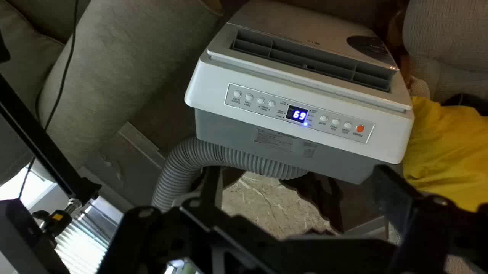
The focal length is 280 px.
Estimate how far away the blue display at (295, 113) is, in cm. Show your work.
Actual span ~ 4.0 cm
Edge pixels: (287, 111), (306, 116)
Span in the image = sqrt((306 - 287)**2 + (116 - 111)**2) = 20 px
Distance = focal length * actual span / span in the image = 280 * 4.0 / 20 = 56.0 cm
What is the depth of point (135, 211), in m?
0.107
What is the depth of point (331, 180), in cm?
150.1
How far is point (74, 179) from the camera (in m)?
0.440
